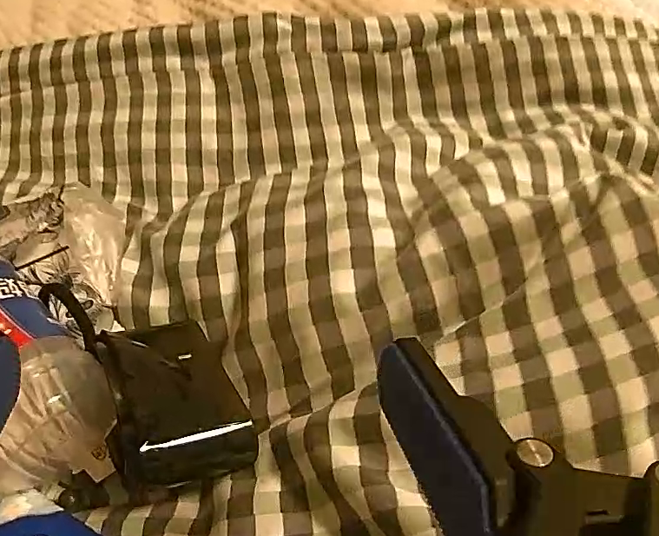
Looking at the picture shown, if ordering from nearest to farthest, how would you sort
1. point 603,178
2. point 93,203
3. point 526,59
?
point 603,178
point 93,203
point 526,59

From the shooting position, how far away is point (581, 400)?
0.496ft

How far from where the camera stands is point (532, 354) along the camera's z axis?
0.17 metres

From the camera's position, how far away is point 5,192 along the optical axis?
0.29 meters

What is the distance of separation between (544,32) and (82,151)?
1.017 ft

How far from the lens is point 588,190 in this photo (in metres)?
0.20

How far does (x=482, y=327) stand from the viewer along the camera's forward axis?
0.19 metres

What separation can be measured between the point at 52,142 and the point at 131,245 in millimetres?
122

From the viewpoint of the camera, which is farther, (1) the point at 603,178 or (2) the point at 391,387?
(1) the point at 603,178

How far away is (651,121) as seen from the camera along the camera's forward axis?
281 millimetres

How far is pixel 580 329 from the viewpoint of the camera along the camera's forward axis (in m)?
0.17

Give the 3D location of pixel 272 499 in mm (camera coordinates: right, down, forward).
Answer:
(-16, 82, 177)

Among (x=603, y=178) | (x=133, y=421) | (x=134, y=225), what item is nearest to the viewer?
(x=133, y=421)

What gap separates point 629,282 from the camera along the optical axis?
175 millimetres

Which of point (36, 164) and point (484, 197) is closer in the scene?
point (484, 197)

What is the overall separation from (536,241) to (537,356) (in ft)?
0.16

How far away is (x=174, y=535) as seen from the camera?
17.2cm

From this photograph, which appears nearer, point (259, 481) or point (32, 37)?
point (259, 481)

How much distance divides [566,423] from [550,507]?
0.09 m

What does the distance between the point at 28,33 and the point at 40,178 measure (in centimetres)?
13.1

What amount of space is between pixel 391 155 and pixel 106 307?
0.16 meters

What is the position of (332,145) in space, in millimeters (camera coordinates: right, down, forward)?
(3, -71, 310)

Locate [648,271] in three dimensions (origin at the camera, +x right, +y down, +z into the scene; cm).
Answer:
(11.9, 0.6, 17.3)
